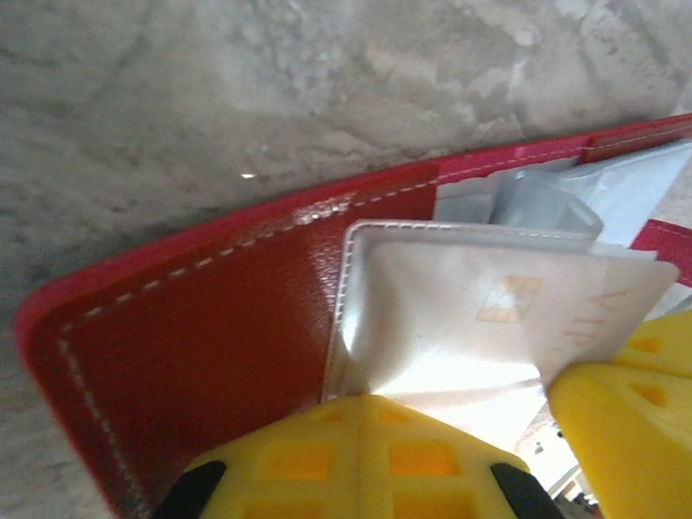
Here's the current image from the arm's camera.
Aligning with the small red card holder at 188,341. Lateral correction? Vertical correction, in centimeters? Use a full sentence.

Aiming the tool tip at the small red card holder at 188,341 without moving forward requires 2.2 centimeters left and 3.8 centimeters up.

